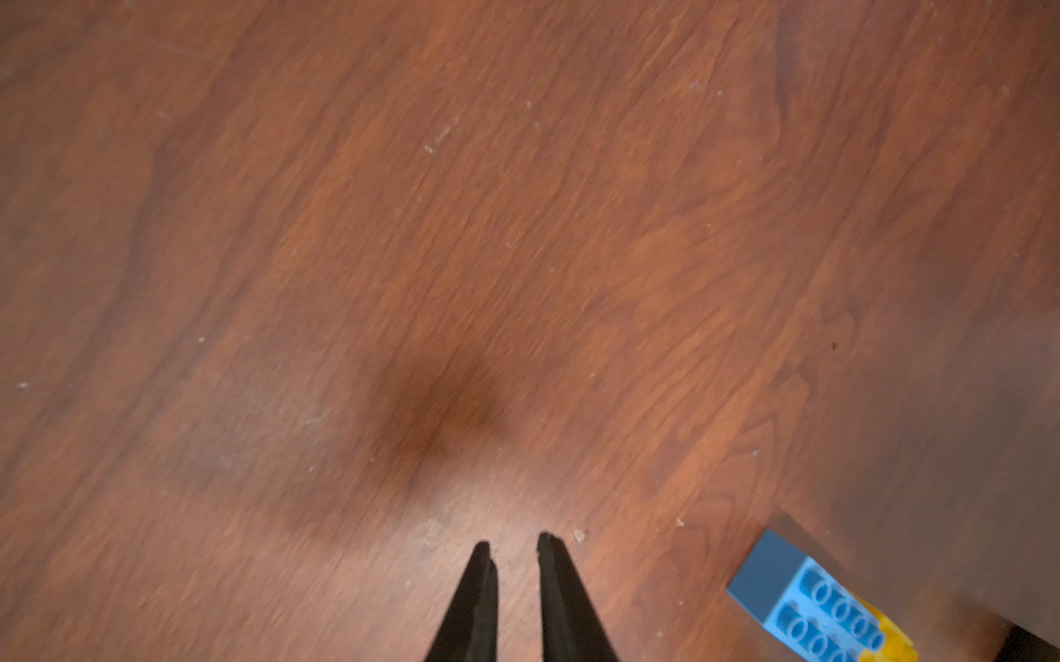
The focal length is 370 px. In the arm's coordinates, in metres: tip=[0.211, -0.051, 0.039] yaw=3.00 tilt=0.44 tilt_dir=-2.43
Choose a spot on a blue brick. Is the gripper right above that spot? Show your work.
Blue brick: at (782, 587)
Spot straight below the gripper: (499, 486)
Offset right in the image: about 0.109 m
Offset up in the image: about -0.049 m
Image right, in the arm's axes = (cos(yaw), sin(yaw)) = (cos(3.00), sin(3.00)) = (-0.990, 0.141)
Image up, in the arm's axes = (-sin(yaw), cos(yaw)) = (-0.141, -0.990)
Move = offset right * image right + offset up * image up = 0.109 * (-0.990, 0.141) + (-0.049) * (-0.141, -0.990) = (-0.101, 0.064) m
Target = tip + move = (0.211, -0.051) + (-0.101, 0.064) = (0.110, 0.013) m
Distance to move = sqrt((-0.101)^2 + 0.064^2) = 0.120 m
Lined up (within 0.02 m)? 0.120 >= 0.02, so no
